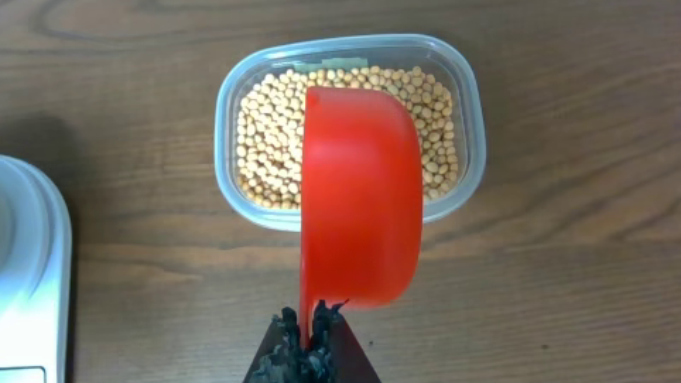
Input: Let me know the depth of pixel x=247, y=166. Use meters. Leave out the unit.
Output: 0.284
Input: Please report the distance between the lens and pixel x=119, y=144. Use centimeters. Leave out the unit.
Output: 35.9
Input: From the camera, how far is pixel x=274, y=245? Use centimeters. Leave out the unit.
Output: 33.5
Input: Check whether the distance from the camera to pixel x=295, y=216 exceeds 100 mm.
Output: yes
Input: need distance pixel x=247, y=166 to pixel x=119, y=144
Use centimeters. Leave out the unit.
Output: 14.6
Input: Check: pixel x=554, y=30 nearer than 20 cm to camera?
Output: no
